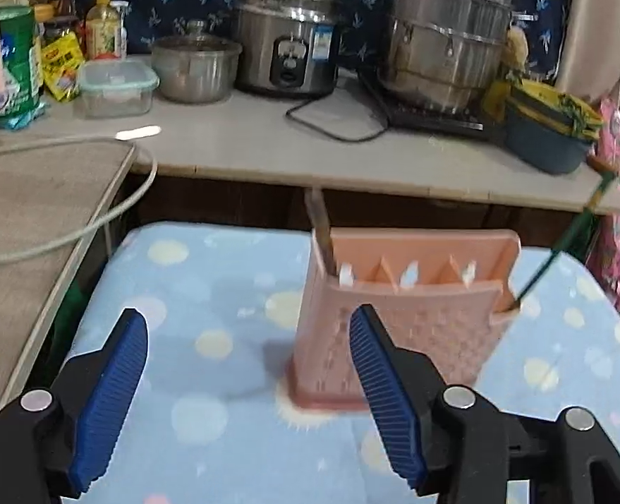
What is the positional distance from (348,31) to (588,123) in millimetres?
666

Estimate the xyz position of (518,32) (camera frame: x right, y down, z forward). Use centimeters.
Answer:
(52.3, -50.1, 86.2)

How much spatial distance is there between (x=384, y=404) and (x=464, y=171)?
71.0 centimetres

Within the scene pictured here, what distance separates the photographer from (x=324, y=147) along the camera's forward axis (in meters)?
0.710

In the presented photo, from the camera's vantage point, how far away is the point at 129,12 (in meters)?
0.969

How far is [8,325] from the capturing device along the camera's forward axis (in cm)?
28.3

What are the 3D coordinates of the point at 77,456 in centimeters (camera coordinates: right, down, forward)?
(-3.9, 3.8, 6.3)

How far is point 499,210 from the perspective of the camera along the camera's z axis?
864mm

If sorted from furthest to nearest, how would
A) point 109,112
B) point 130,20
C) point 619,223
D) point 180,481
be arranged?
point 130,20 > point 619,223 > point 109,112 > point 180,481

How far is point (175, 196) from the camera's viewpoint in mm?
704

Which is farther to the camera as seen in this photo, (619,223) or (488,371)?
(619,223)

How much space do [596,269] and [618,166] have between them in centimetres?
27.1

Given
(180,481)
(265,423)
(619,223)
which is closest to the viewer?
(180,481)

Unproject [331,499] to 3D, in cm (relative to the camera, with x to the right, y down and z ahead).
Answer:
(2.2, 19.0, 29.4)

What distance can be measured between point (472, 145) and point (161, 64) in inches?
25.68

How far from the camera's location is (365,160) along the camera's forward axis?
694 millimetres

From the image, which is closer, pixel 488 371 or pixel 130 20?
pixel 488 371

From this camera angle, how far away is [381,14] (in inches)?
40.25

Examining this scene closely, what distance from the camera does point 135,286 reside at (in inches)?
17.21

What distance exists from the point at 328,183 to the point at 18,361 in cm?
47.9

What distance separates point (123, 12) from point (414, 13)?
779 millimetres

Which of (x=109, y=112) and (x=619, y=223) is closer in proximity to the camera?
(x=109, y=112)

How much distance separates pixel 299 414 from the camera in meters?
0.353
